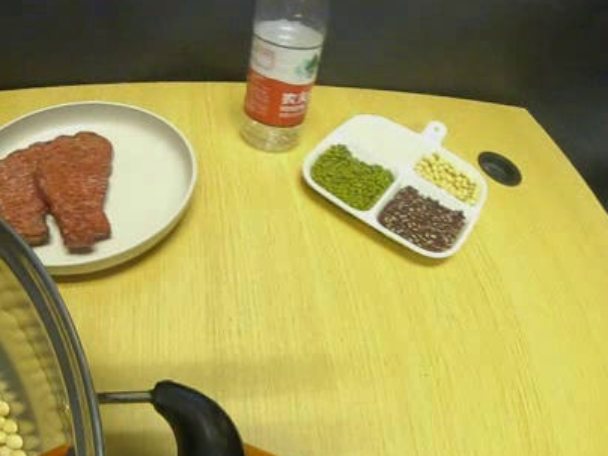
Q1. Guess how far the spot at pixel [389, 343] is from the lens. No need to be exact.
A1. That's 34 centimeters.

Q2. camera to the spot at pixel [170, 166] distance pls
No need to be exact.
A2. Approximately 41 centimeters.

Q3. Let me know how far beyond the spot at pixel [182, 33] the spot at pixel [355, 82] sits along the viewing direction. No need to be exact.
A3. Around 9 centimeters deeper.

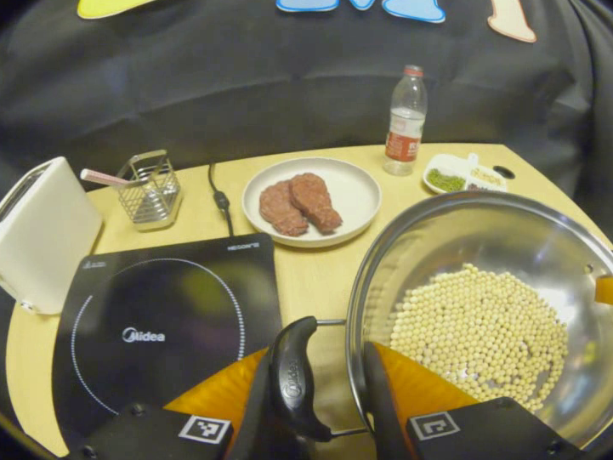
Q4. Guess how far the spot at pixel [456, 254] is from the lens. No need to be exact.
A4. That's 24 centimeters.

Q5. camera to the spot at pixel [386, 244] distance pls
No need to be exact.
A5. Approximately 18 centimeters.

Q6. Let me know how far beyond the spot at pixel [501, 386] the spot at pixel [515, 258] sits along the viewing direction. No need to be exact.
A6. Around 7 centimeters deeper.

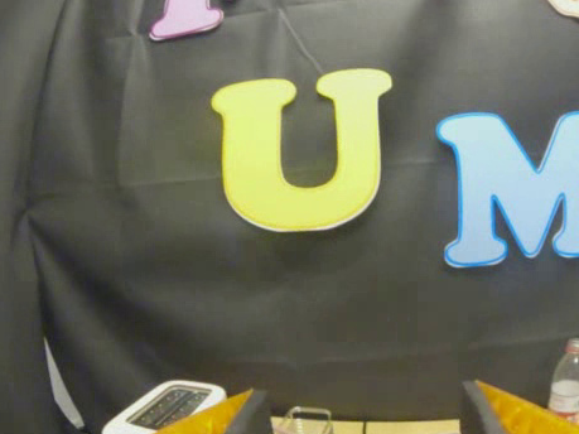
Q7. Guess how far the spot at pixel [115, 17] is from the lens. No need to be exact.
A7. That's 90 centimeters.

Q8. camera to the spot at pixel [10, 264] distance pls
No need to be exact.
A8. Approximately 77 centimeters.

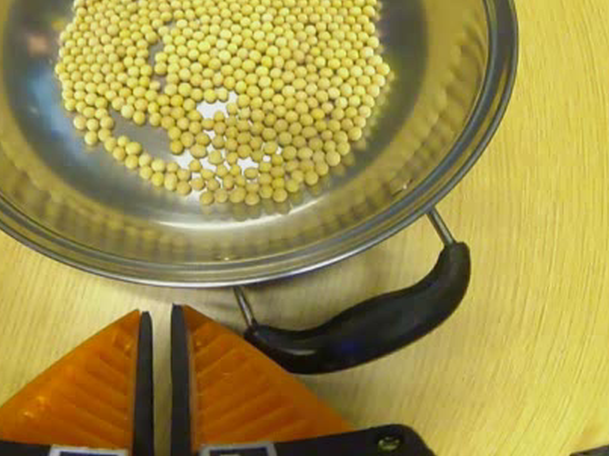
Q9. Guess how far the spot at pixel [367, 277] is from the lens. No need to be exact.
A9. That's 22 centimeters.

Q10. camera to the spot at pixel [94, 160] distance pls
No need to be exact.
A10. Approximately 20 centimeters.

